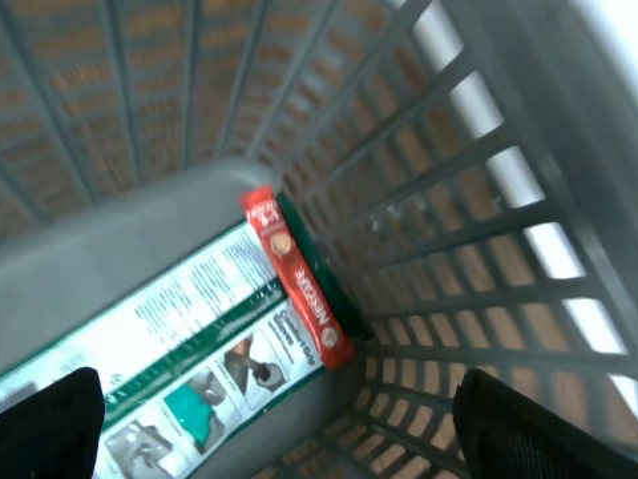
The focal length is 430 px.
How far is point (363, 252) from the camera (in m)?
0.31
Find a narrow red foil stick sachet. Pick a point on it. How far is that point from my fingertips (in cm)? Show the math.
Where the fingertips would meet: pixel (271, 392), depth ≈ 9.5 cm
Narrow red foil stick sachet: pixel (335, 347), depth ≈ 34.7 cm
Ahead = object depth − fingertip depth = 34.7 − 9.5 = 25.2 cm
Right of the fingertips ≈ 4.9 cm
Down from the fingertips ≈ 5.3 cm
Straight-line distance = √(ahead² + right² + down²) = √(25.2² + 4.9² + 5.3²) = 26.2 cm
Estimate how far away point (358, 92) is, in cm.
24.4
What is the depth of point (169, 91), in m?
0.23
